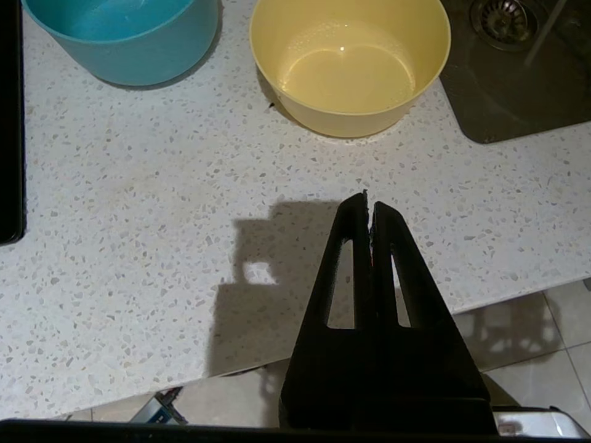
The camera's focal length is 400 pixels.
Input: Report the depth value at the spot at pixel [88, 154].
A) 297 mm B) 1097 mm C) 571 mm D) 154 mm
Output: A) 297 mm
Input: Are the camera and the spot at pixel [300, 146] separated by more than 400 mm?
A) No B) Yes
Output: A) No
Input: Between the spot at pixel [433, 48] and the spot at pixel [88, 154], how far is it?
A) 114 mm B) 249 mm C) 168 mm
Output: B) 249 mm
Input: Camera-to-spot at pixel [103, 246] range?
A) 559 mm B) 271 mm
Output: B) 271 mm
